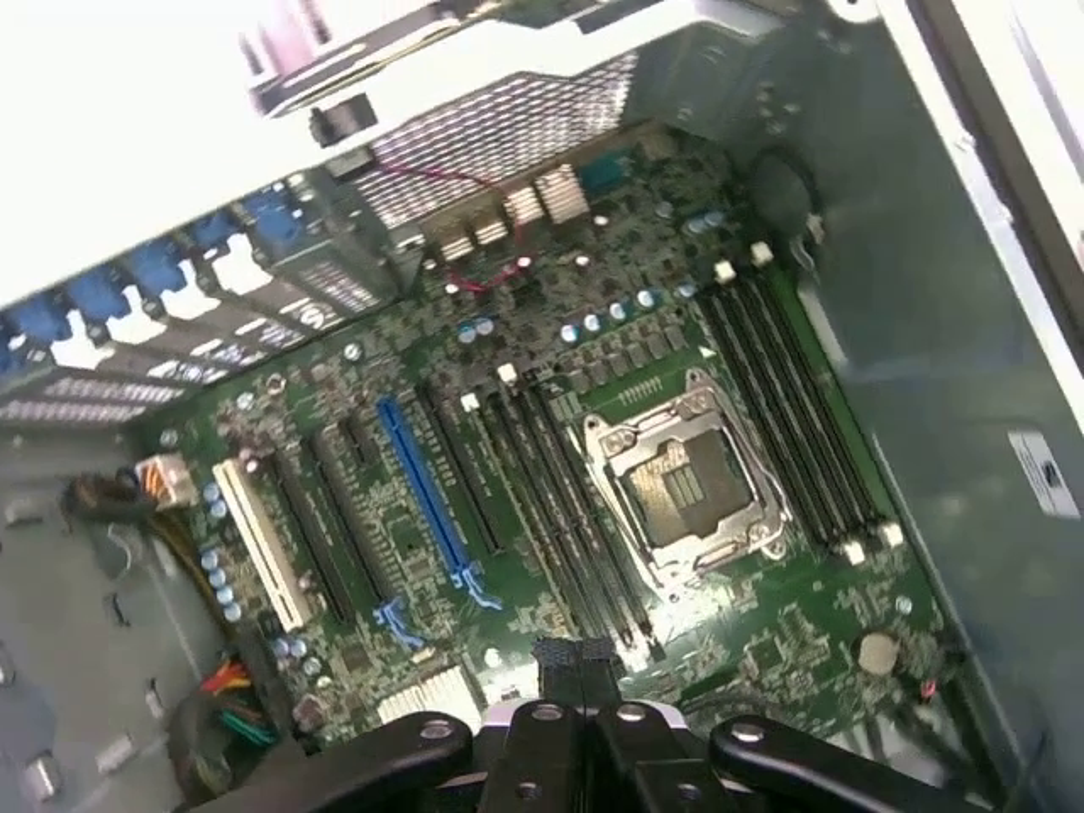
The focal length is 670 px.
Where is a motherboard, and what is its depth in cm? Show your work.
Pixel: (593, 436)
Endpoints: (269, 651), (836, 381)
Size in pixels = sqrt((836 - 269)^2 + (651 - 381)^2) = 628 px
True size: about 31.4 cm
Distance from the camera = focal length * true size / size in pixels = 670 * 31.4 / 628 = 33.5 cm
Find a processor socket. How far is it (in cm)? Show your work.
Pixel: (680, 473)
Endpoints: (653, 409), (722, 563)
Size in pixels = sqrt((722 - 653)^2 + (563 - 409)^2) = 169 px
True size: about 8.4 cm
Distance from the camera = focal length * true size / size in pixels = 670 * 8.4 / 169 = 33.3 cm
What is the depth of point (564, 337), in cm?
32.8
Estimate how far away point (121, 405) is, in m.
0.30
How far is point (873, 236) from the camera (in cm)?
25.9
